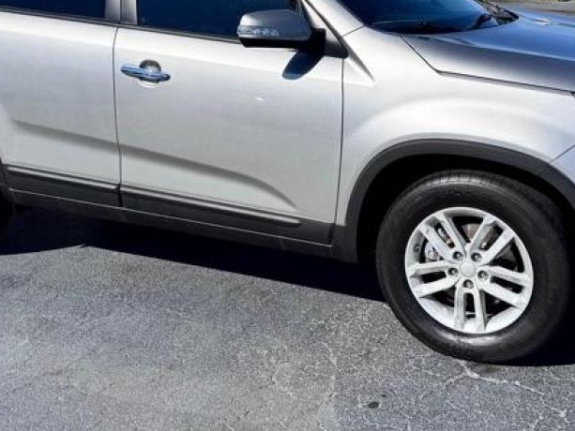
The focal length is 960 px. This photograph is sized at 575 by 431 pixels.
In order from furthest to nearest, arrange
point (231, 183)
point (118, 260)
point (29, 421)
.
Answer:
1. point (118, 260)
2. point (231, 183)
3. point (29, 421)

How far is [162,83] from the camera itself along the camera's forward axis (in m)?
4.13

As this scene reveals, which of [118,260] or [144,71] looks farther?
[118,260]

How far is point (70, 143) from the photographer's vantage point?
4482 mm

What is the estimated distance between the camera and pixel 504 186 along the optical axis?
3610 millimetres

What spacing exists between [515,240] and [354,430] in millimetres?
945

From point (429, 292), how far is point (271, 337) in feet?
2.33

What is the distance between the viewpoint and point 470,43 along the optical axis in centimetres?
381

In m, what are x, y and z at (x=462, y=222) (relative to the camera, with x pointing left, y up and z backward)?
(-0.69, -0.02, -3.78)

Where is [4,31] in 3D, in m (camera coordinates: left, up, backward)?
(1.37, 0.89, -4.56)

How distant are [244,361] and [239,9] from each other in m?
1.49

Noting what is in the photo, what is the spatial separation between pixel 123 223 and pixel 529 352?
2337 mm

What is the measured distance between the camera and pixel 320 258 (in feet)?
15.6

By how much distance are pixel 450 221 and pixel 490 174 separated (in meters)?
0.24

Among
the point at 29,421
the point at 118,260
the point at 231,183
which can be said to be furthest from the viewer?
the point at 118,260

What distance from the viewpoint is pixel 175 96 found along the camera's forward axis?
13.5 feet

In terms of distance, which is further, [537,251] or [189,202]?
[189,202]

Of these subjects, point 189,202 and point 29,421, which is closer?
point 29,421

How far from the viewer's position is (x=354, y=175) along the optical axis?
12.6ft

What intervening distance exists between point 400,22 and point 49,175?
1832 mm

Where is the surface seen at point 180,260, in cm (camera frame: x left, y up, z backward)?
(56, -23, -500)

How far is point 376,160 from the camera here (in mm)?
3759

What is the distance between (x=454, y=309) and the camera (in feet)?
12.6
